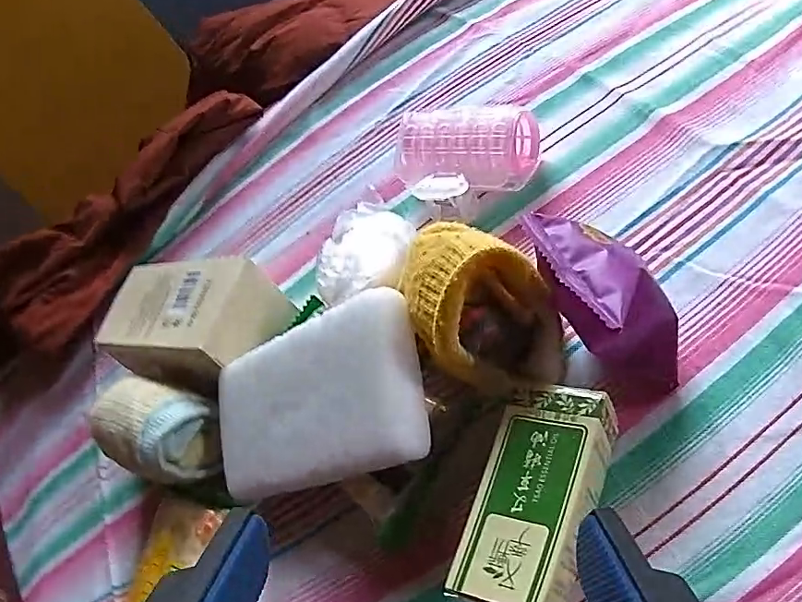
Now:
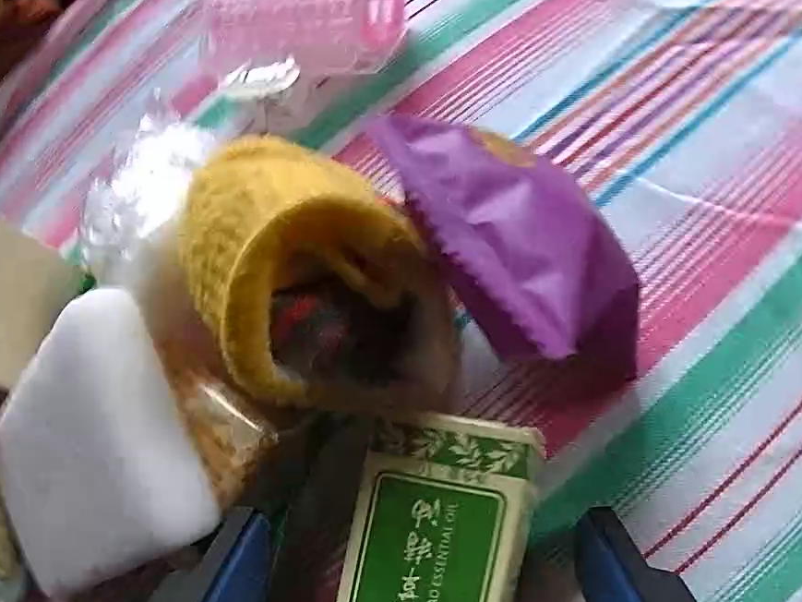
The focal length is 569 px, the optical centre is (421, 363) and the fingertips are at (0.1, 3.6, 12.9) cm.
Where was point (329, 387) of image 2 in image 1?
[485, 368]
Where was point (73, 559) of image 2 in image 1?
[287, 464]
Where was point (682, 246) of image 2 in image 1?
[714, 306]
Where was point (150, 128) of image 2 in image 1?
[365, 211]
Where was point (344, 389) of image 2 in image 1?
[493, 373]
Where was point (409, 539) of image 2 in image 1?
[527, 454]
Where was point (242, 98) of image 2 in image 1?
[426, 199]
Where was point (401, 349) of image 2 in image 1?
[530, 352]
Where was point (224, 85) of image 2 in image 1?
[413, 188]
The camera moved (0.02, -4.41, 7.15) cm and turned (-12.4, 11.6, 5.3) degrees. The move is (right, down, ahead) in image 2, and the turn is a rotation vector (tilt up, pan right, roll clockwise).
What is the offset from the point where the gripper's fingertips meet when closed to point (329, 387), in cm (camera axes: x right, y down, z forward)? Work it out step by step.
Same point in image 1: (485, 368)
Lens distortion: small
Without the rotation = (485, 368) rotated by (12.4, -11.6, -5.3) degrees = (364, 242)
Disparity in y = 242 − 387 = -145 px
Pixels from centre = 242 − 363 = -121 px
Depth = (focal length × move down − pixels from centre × move ahead) / disparity = (569 × (-4.41) − (-121) × 7.15) / (-145) = (-2509.29 − (-865.15)) / (-145) = -1644.14 / (-145) = 11.3 cm
Right of the camera = (x − centre x) × depth / focal length = (329 − 421) × 11.3 / 569 = -1.8 cm
Down from the camera = (y − centre y) × depth / focal length = (387 − 363) × 11.3 / 569 = 0.5 cm
From the fingertips = (right, down, depth) − fingertips = (-1.8, 0.5, 11.3) − (0.1, 3.6, 12.9) = (-1.9, -3.1, -1.6) cm
Between the fingers? no
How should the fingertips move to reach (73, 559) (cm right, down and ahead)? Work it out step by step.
Same point in image 1: (287, 464)
Lens distortion: too large to triangulate
Estimated depth ≈ 11.7 cm
Right of the camera ≈ -8.7 cm
Down from the camera ≈ 4.9 cm
From the fingertips = (right, down, depth) − fingertips = (-8.7, 4.9, 11.7) − (0.1, 3.6, 12.9) = (-8.8, 1.3, -1.2) cm
Between the fingers? no
